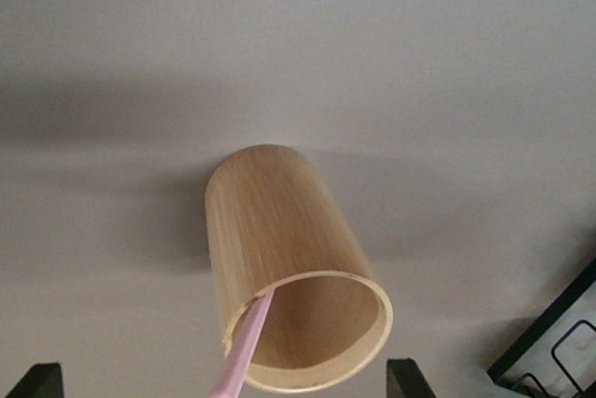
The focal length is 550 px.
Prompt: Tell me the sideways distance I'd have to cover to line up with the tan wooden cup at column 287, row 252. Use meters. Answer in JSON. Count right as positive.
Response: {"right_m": 0.023}

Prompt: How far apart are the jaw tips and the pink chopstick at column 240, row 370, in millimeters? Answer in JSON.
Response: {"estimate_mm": 31}

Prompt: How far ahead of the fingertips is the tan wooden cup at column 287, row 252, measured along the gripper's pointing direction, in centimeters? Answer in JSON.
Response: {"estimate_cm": 9.9}

